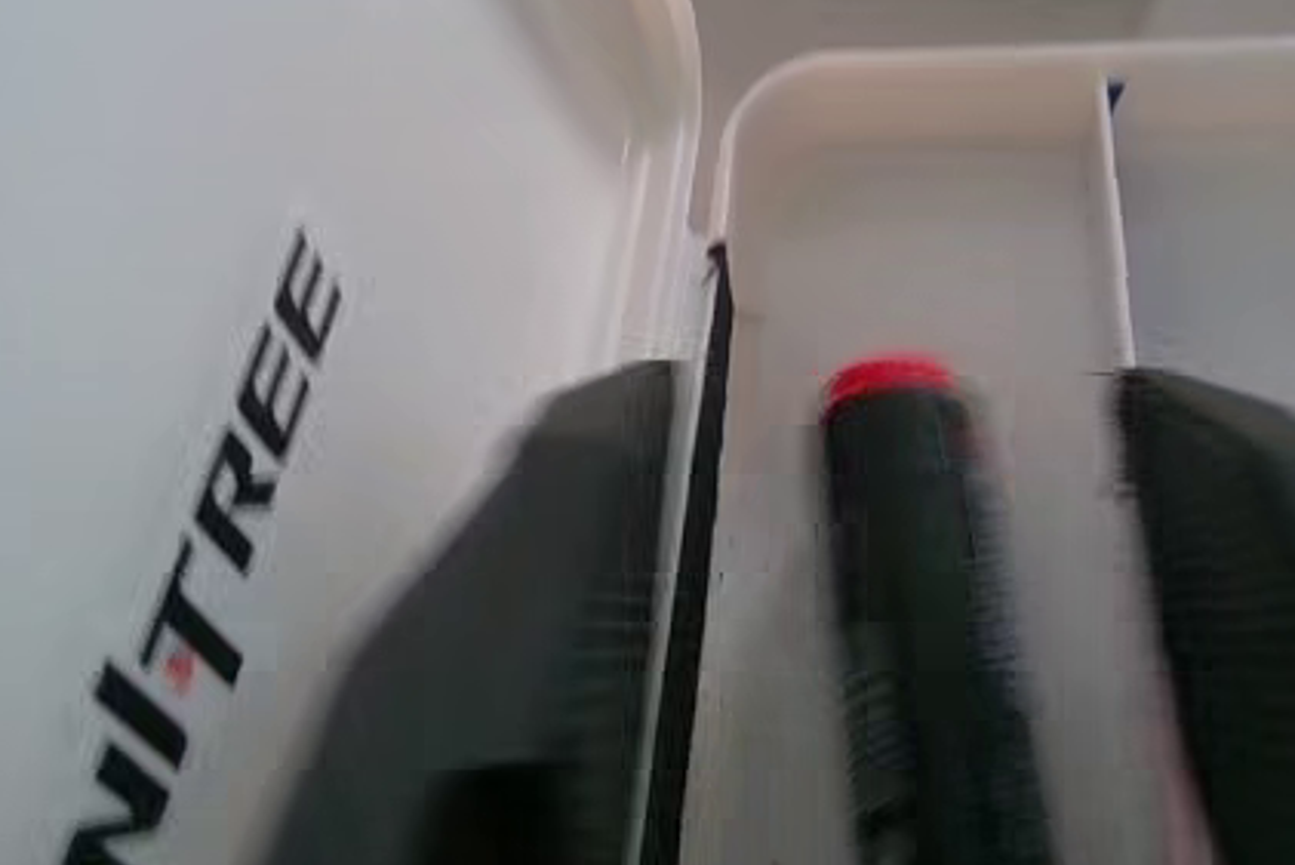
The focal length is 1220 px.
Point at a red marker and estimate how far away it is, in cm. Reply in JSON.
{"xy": [927, 638], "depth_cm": 11.0}
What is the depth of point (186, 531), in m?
0.078
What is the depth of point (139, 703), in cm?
7.3
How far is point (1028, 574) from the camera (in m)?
0.124
